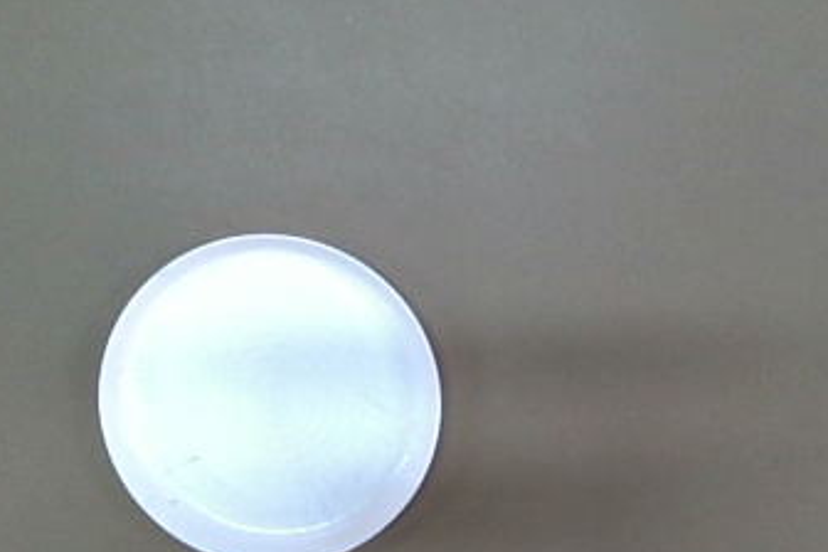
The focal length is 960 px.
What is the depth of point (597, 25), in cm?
50.1
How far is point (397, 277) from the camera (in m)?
0.522
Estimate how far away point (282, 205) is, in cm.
51.4
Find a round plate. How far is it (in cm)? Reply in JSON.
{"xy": [272, 395], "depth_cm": 53.0}
